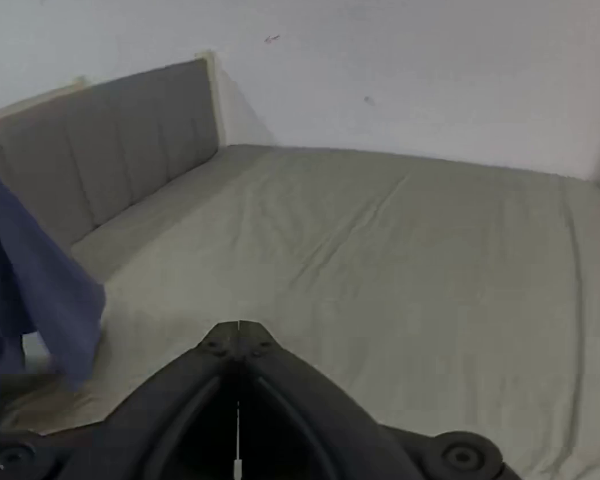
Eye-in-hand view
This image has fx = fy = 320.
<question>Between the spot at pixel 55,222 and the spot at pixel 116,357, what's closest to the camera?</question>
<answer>spot at pixel 116,357</answer>
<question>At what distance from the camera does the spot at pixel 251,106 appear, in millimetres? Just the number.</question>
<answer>1118</answer>
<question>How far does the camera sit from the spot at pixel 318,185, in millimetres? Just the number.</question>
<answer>876</answer>
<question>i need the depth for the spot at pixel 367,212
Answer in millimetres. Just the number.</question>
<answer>748</answer>
